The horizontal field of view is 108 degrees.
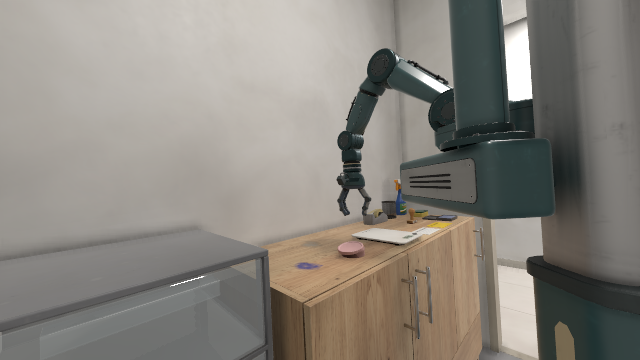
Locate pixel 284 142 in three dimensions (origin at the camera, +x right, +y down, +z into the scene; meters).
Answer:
(-0.147, -0.156, 0.979)

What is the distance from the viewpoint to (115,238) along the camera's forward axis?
1.953 feet

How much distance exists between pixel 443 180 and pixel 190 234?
63.9 centimetres

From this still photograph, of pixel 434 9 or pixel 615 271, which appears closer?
pixel 615 271

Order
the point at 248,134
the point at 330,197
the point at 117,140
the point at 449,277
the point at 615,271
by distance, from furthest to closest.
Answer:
the point at 330,197, the point at 449,277, the point at 248,134, the point at 117,140, the point at 615,271

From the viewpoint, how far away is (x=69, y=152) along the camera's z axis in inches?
21.50

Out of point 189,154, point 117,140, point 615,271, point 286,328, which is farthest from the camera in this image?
point 189,154

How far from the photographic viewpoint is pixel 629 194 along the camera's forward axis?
200 millimetres

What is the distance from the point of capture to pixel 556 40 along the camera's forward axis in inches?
9.36

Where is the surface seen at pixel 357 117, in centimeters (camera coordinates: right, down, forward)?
(11.2, -18.7, 70.6)

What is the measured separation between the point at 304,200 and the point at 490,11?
870 mm

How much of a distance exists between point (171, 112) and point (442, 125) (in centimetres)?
73.3

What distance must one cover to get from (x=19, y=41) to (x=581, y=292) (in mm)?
1004

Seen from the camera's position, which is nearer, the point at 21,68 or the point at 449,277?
the point at 21,68

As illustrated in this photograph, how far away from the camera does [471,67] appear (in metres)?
0.261

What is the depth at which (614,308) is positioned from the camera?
0.194m

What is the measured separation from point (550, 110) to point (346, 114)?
107.3 centimetres

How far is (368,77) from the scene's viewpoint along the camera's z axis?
2.169ft

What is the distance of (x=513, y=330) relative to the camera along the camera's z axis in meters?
1.512

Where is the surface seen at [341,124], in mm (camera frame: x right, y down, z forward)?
(113, -293, 1245)

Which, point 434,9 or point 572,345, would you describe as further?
point 434,9

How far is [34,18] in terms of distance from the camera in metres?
0.519

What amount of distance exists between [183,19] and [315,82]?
0.563 m
